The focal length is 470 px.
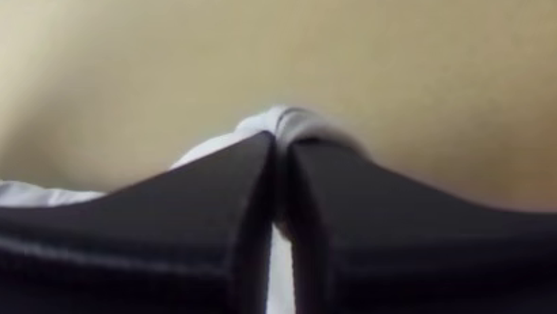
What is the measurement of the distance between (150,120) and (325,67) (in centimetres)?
16.8

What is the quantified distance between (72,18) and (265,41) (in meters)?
0.320

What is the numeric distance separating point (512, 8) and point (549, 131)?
0.370 ft

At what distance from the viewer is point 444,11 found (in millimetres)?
349

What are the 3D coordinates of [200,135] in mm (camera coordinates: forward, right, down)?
(388, -65, -17)

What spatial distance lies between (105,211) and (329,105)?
0.309 meters

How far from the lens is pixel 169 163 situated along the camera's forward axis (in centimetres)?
38.6

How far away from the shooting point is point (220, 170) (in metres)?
0.077

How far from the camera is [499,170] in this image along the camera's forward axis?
0.914 ft

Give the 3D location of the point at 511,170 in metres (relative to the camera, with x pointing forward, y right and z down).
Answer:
(0.276, 0.148, 0.016)

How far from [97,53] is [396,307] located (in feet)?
1.725

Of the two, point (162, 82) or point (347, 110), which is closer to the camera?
point (347, 110)

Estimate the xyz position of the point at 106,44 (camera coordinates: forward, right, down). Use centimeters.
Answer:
(50.6, -20.0, -12.3)

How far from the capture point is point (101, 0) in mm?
561

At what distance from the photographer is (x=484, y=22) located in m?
0.329

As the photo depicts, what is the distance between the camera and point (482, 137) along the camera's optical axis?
0.962 ft

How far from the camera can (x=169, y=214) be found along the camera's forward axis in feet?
0.180

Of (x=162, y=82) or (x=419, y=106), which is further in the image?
(x=162, y=82)

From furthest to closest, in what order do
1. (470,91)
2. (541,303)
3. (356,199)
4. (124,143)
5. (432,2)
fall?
1. (124,143)
2. (432,2)
3. (470,91)
4. (356,199)
5. (541,303)

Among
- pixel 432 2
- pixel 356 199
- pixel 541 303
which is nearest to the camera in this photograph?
pixel 541 303

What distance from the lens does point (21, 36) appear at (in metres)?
0.607

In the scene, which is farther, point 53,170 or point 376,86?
point 53,170

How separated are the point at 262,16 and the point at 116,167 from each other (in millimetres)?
197
